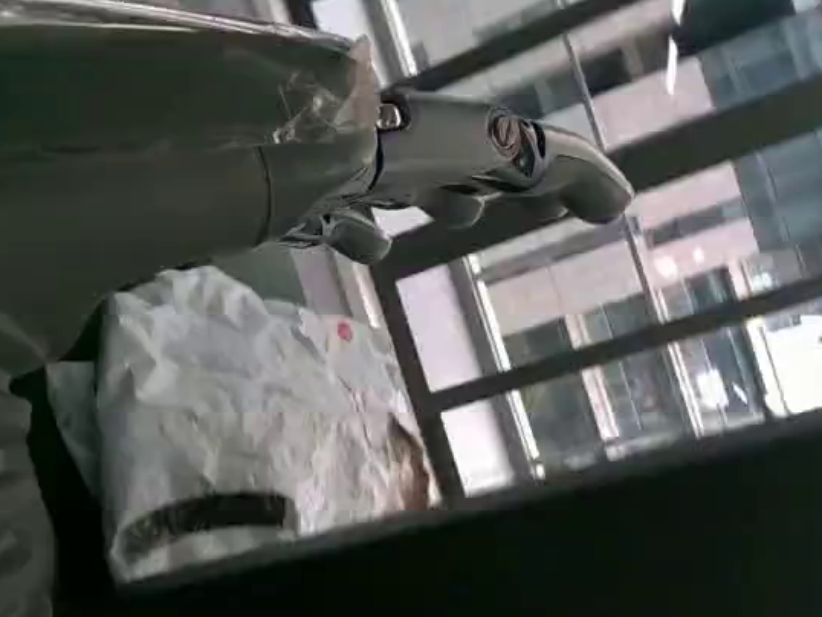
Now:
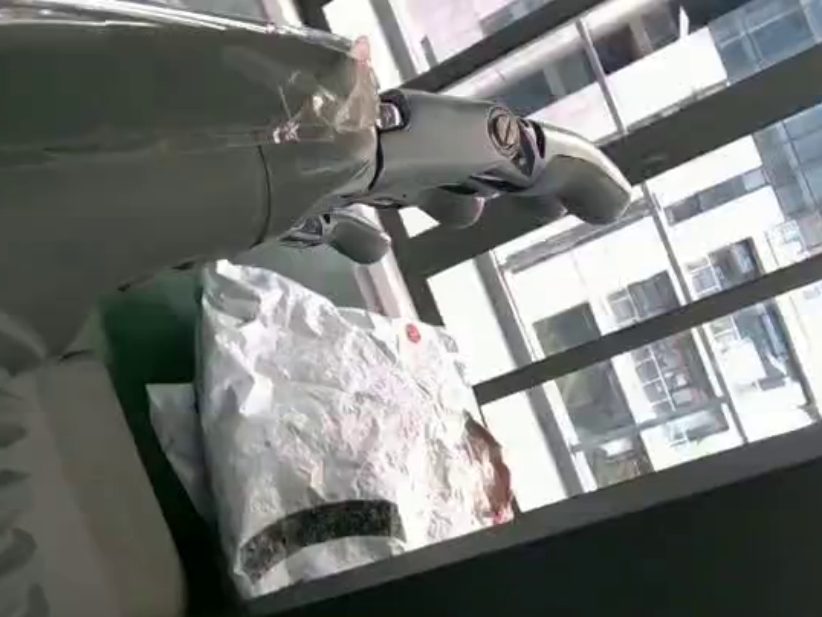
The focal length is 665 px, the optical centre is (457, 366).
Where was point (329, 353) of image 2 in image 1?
[243, 343]
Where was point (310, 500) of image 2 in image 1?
[202, 488]
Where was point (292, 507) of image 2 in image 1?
[181, 494]
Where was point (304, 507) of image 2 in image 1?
[194, 495]
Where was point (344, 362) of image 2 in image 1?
[257, 354]
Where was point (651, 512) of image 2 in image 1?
[485, 515]
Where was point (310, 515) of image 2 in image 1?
[200, 503]
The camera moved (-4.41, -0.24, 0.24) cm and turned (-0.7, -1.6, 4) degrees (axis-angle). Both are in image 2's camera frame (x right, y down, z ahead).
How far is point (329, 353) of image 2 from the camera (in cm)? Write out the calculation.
In image 1: (243, 343)
Lens distortion: small
Without the rotation = (243, 343) rotated by (0.7, 1.6, -4) degrees = (262, 349)
Parallax in x = 262 - 329 = -67 px
Pixels from centre = 262 - 457 = -195 px
Depth = (focal length * move right - pixels from centre * move ahead) / parallax = (665 * (-4.41) - (-195) * 0.24) / (-67) = (-2932.65 - (-46.8)) / (-67) = -2885.85 / (-67) = 43.1 cm
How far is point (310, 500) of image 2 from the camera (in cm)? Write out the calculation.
In image 1: (202, 488)
Lens distortion: small
Without the rotation = (202, 488) rotated by (0.7, 1.6, -4) degrees = (232, 495)
Parallax in x = 232 - 310 = -78 px
Pixels from centre = 232 - 457 = -225 px
Depth = (focal length * move right - pixels from centre * move ahead) / parallax = (665 * (-4.41) - (-225) * 0.24) / (-78) = (-2932.65 - (-54)) / (-78) = -2878.65 / (-78) = 36.9 cm
